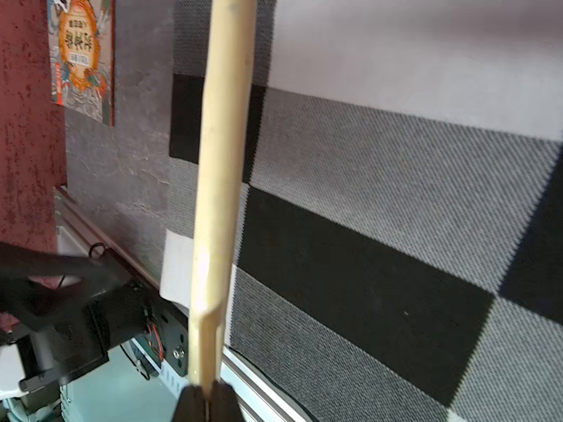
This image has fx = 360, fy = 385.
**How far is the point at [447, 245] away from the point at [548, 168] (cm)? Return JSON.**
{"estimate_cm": 5.5}

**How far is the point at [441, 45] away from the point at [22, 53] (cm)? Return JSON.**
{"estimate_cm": 57.9}

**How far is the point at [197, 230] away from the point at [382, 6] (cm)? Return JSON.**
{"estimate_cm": 17.5}

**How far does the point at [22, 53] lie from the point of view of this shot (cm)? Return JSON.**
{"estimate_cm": 48.6}

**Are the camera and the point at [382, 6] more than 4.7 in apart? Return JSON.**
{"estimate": true}

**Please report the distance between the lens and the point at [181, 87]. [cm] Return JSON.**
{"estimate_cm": 31.9}

